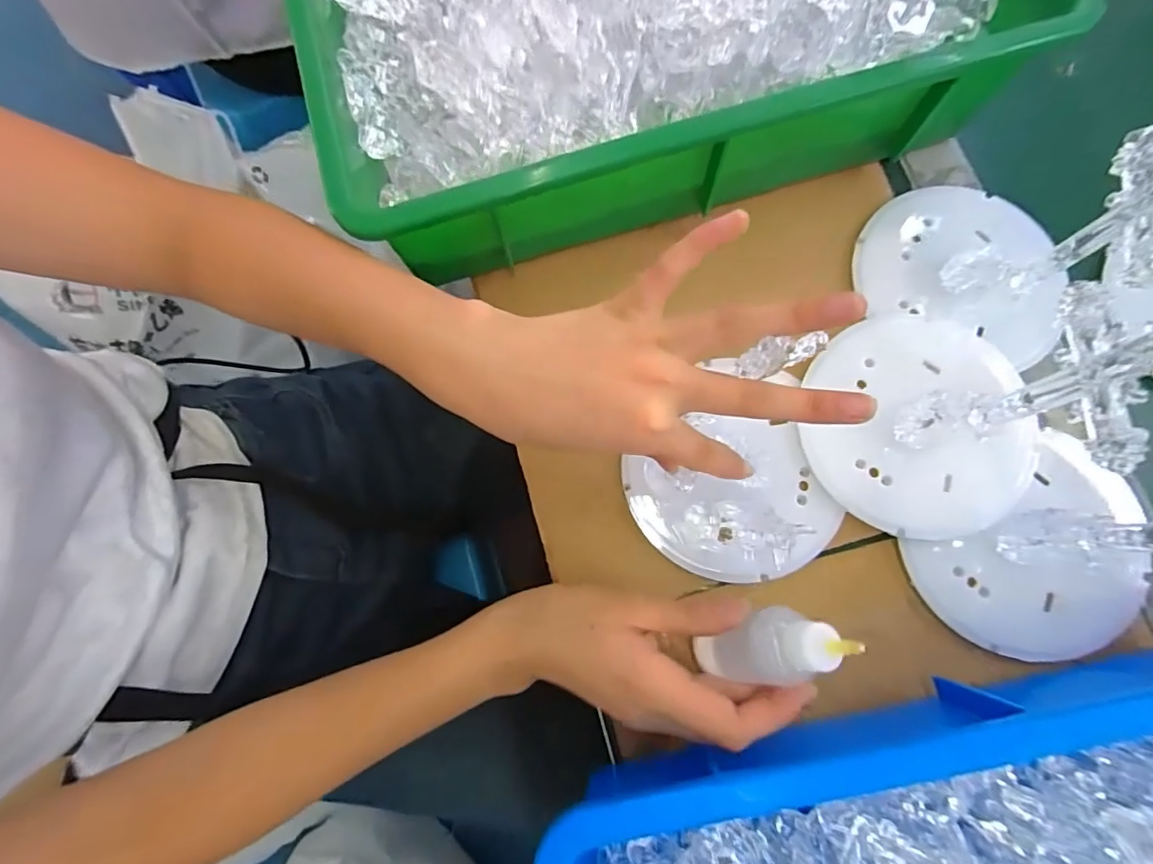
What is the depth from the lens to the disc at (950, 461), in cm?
31.4
